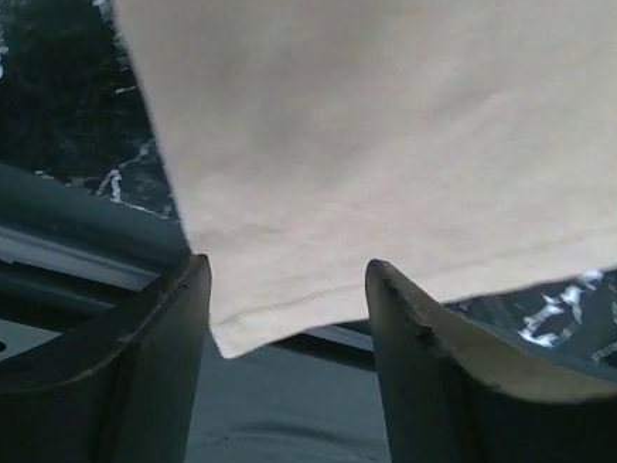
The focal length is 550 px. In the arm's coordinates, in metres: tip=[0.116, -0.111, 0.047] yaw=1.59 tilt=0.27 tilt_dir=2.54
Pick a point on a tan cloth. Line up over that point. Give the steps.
Tan cloth: at (459, 71)
Spot straight below the gripper: (270, 199)
Offset right in the image ≈ 0.055 m
Offset up in the image ≈ 0.042 m
Image right, in the arm's axes = (cos(yaw), sin(yaw)) = (cos(1.59), sin(1.59)) = (-0.019, 1.000)
Image up, in the arm's axes = (-sin(yaw), cos(yaw)) = (-1.000, -0.019)
Move = offset right × image right + offset up × image up = 0.055 × (-0.019, 1.000) + 0.042 × (-1.000, -0.019) = (-0.043, 0.054) m
Target = tip + move = (0.116, -0.111) + (-0.043, 0.054) = (0.073, -0.057) m
Length of the move = √((-0.043)² + 0.054²) = 0.069 m
Lined up to begin with (within 0.02 m)? 0.069 ≥ 0.02, so no
